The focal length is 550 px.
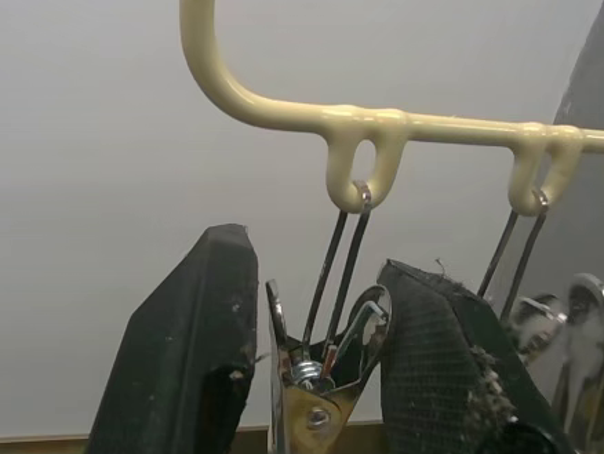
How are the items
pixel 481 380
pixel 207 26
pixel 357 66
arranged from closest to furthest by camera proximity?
pixel 481 380
pixel 207 26
pixel 357 66

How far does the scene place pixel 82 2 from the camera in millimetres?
555

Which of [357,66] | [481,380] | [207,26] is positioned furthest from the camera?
[357,66]

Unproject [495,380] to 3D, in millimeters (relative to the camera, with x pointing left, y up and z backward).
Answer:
(-24, -19, -69)

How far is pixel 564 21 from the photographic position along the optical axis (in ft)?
2.447

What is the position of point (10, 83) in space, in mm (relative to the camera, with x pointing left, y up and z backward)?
(319, 156, -575)

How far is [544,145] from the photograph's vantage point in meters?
0.142

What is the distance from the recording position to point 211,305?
0.072 metres

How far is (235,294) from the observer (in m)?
0.076

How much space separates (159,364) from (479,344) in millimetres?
42

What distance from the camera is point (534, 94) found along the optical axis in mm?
774

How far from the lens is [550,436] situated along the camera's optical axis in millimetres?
65

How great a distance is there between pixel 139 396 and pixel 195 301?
0.015 metres

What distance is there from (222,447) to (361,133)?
0.068 meters

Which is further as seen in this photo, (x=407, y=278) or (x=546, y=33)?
(x=546, y=33)

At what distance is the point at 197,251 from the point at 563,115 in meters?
0.832

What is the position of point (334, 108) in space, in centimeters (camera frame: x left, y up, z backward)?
(-0.6, 2.4, -11.3)

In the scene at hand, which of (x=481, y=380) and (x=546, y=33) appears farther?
(x=546, y=33)

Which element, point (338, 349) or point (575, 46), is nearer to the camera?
point (338, 349)

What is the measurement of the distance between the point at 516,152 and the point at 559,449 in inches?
3.57

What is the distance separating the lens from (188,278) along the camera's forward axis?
0.256 feet

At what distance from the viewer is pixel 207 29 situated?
9.7 cm
